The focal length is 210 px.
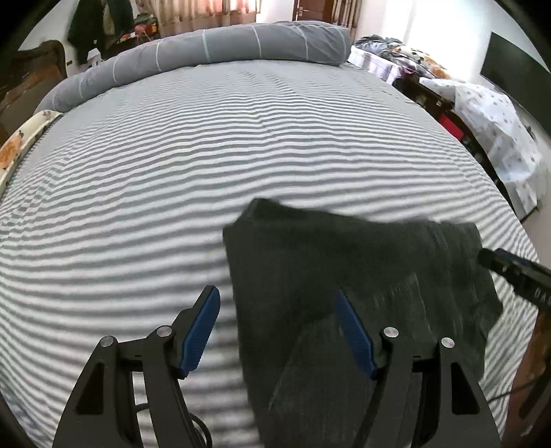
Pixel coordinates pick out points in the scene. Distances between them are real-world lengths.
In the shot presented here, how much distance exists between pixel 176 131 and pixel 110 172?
120 mm

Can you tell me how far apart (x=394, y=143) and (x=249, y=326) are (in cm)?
38.0

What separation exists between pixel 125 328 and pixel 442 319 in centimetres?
28.2

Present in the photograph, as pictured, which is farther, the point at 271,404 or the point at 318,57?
the point at 318,57

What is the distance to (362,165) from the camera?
0.266m

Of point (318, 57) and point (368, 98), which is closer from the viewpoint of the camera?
point (368, 98)

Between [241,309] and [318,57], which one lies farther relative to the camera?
[318,57]

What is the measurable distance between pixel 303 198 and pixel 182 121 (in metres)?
0.256

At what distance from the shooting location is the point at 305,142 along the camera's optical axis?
0.282 metres

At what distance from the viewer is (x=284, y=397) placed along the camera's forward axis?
0.113 meters

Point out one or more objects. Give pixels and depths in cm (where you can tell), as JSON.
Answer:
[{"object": "striped bed", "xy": [172, 155], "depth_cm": 24.7}, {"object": "patterned white cloth", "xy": [492, 131]}, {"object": "wooden headboard", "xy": [31, 75]}, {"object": "rolled grey duvet", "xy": [206, 48]}]

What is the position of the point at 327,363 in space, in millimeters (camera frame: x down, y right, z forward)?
(93, 37, 128)

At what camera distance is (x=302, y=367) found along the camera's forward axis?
0.416ft

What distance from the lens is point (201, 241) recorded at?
18.1cm

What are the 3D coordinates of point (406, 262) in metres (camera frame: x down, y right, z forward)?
(0.028, 0.127, 0.177)

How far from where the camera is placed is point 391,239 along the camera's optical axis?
0.622 ft

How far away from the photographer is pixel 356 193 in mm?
232

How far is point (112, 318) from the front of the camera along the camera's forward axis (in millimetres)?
131
